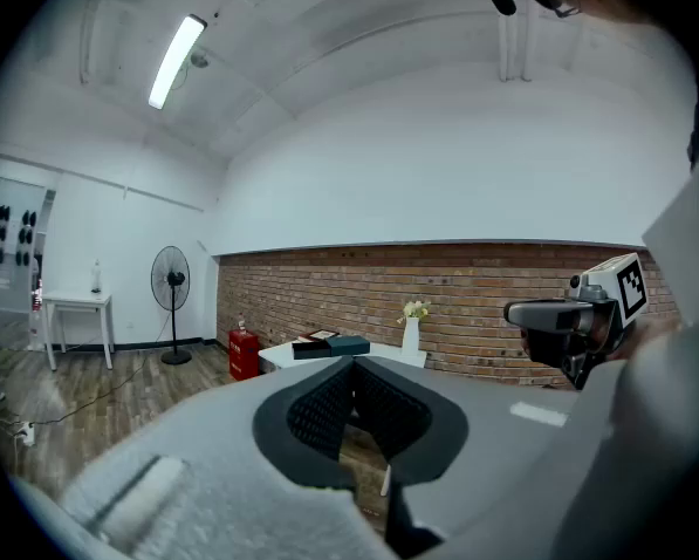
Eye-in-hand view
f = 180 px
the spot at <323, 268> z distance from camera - 1.465 m
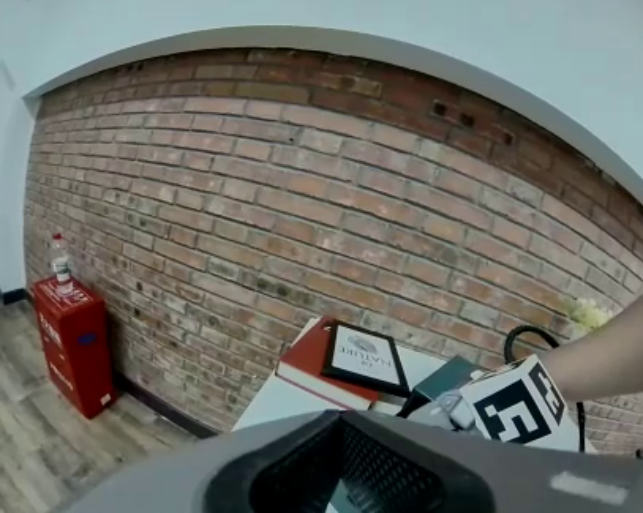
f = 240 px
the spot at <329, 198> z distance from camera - 0.624 m
